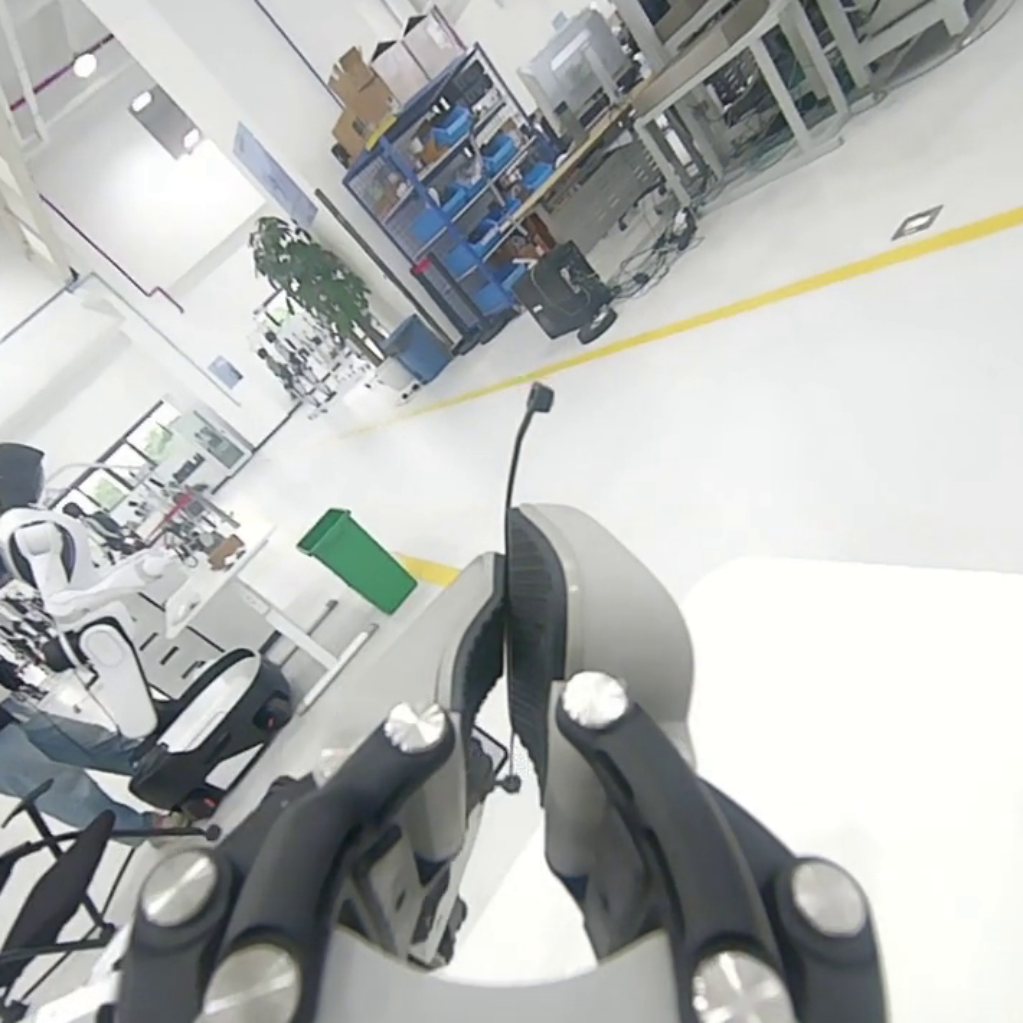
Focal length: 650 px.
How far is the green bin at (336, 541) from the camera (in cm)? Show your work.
Real size ≈ 48.5 cm
Edge pixels: (317, 523), (401, 602)
Size in pixels = √((401 − 317)² + (602 − 523)²) = 115 px
Depth = focal length × real size / size in pixels = 650 × 48.5 / 115 = 274.1 cm
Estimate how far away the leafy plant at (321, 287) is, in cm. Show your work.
Real size ≈ 131.0 cm
Edge pixels: (257, 228), (378, 338)
Size in pixels = √((378 − 257)² + (338 − 228)²) = 164 px
Depth = focal length × real size / size in pixels = 650 × 131.0 / 164 = 519.2 cm
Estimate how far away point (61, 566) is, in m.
2.367
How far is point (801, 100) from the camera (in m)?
3.369
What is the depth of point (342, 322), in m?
5.531
